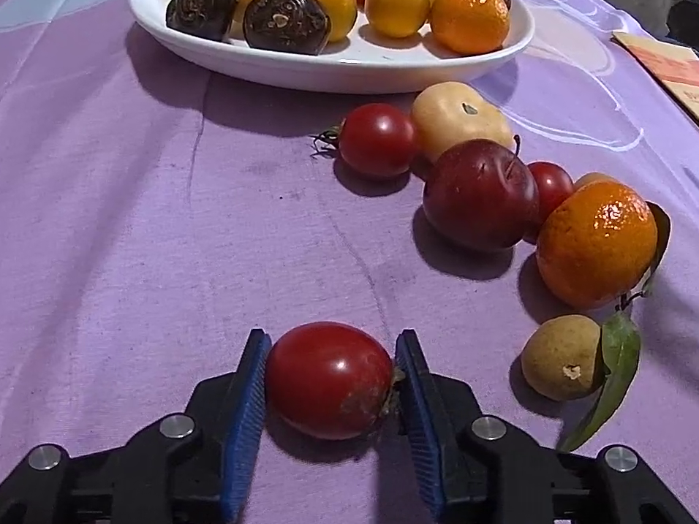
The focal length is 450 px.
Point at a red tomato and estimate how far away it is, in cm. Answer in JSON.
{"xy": [330, 378], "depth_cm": 9.7}
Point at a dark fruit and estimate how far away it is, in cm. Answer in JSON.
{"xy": [285, 18], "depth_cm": 19.4}
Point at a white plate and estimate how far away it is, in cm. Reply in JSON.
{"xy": [378, 65], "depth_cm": 17.2}
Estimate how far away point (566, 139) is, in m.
0.221
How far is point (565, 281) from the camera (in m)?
0.133
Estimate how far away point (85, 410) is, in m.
0.110
